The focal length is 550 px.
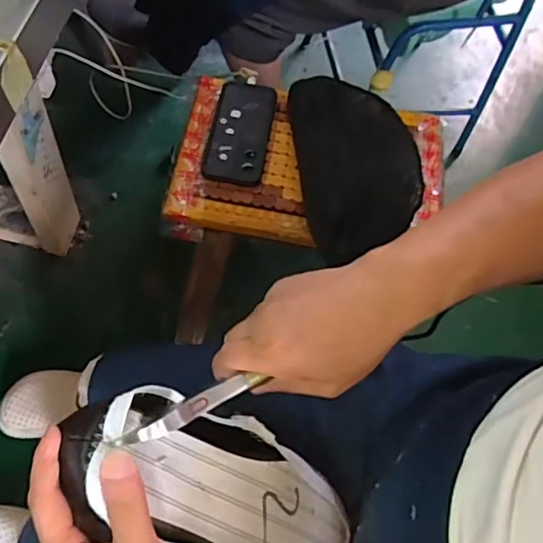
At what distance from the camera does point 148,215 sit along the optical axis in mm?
1187

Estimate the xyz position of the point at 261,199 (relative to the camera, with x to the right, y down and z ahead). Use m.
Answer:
(-0.016, -0.095, 0.706)

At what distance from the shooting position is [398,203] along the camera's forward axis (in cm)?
68.7

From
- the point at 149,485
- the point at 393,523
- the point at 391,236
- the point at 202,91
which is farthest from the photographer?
the point at 202,91

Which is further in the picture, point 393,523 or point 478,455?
point 393,523

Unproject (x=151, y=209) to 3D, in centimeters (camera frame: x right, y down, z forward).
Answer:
(-27.3, -14.2, 120.1)

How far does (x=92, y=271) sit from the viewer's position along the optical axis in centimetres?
112.0

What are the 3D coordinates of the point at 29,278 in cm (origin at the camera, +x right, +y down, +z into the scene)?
(-51.0, 1.3, 109.8)

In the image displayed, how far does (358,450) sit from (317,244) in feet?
0.880

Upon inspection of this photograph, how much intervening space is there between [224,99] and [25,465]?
0.748m

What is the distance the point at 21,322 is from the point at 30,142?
442mm

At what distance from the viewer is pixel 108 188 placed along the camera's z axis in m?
1.223

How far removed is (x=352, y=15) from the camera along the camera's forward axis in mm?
958

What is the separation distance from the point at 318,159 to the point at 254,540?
441 mm

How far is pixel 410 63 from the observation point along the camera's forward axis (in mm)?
1559

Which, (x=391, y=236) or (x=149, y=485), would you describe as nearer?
(x=149, y=485)

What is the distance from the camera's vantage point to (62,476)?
0.341m

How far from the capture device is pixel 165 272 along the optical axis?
113.8 centimetres

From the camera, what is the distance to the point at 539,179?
16.46 inches

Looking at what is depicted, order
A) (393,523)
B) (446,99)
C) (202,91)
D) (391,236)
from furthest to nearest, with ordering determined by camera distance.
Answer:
1. (446,99)
2. (202,91)
3. (391,236)
4. (393,523)

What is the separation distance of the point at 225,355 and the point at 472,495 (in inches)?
6.74

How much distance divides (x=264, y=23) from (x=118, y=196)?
0.510 m

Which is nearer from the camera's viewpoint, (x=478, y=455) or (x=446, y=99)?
(x=478, y=455)
